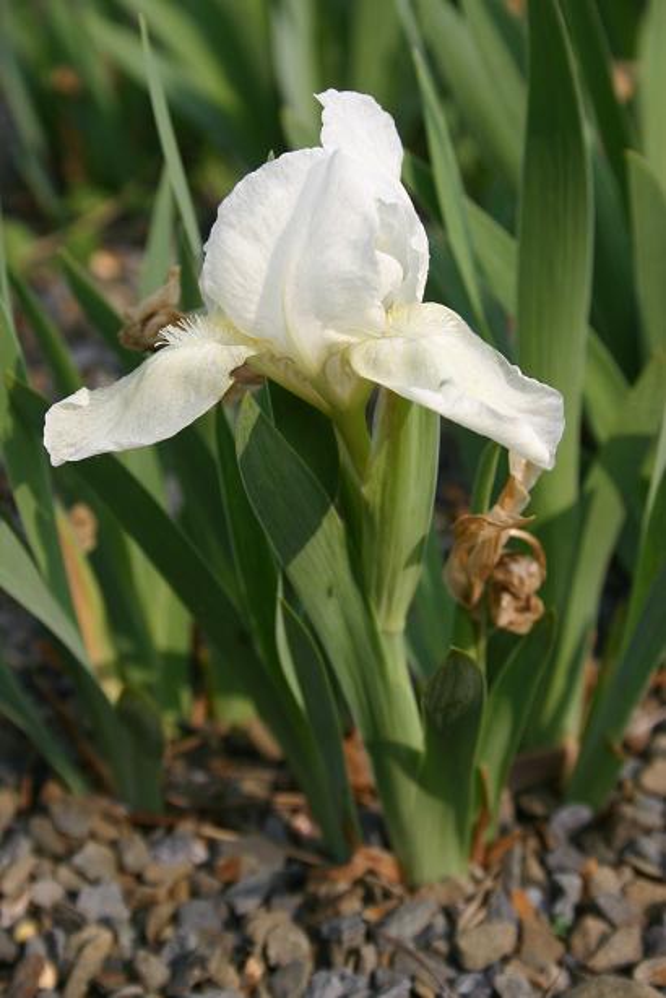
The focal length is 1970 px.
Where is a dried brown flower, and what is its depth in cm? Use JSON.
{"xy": [499, 563], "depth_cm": 31.2}
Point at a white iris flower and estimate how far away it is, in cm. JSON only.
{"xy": [317, 310], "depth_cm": 26.9}
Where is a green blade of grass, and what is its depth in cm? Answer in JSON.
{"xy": [450, 192], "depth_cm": 33.8}
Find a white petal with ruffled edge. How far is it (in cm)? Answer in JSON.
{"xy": [315, 250], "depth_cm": 26.6}
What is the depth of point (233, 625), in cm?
33.8
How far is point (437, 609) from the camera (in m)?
0.352
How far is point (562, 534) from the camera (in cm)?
35.0
